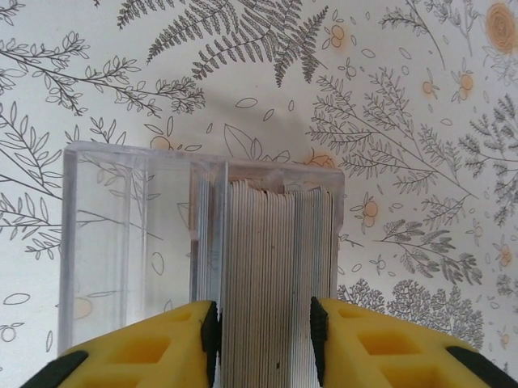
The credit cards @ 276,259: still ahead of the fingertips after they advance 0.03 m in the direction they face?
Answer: no
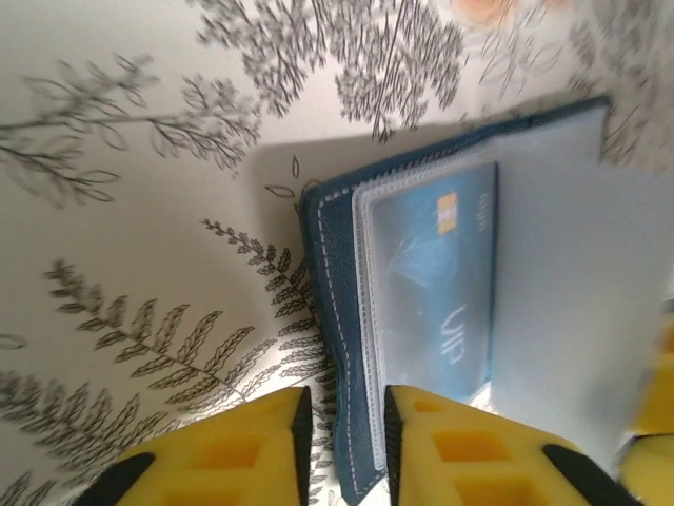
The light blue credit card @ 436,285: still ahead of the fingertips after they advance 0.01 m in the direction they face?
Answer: yes
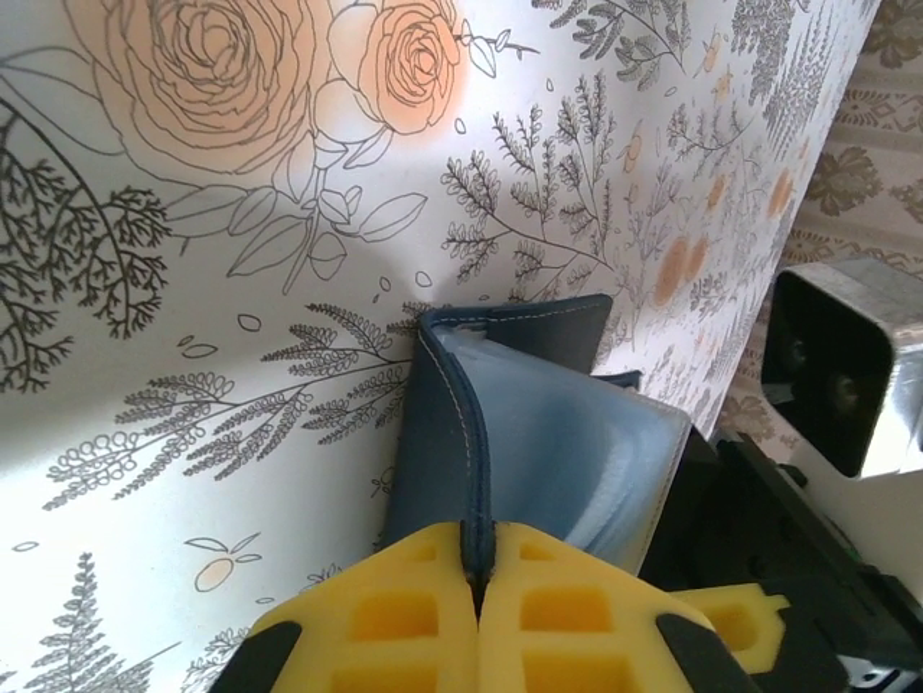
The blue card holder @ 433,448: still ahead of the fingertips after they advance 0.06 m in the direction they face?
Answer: no
